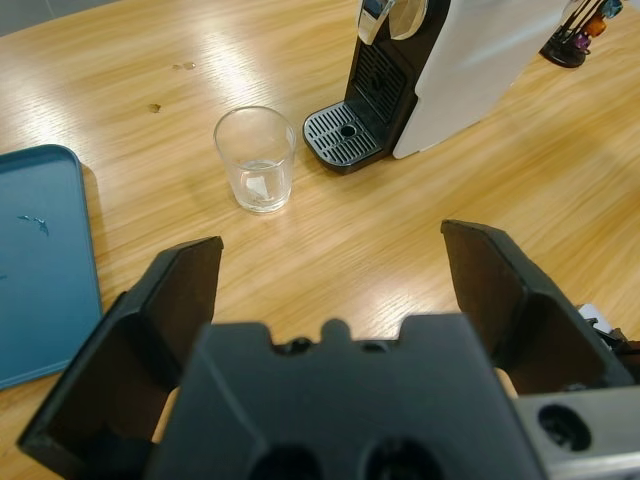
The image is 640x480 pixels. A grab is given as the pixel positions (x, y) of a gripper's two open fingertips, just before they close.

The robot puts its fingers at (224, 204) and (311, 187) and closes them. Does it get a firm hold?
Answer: No

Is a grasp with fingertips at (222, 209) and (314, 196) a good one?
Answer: No

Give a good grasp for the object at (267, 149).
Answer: [[210, 155], [303, 152]]

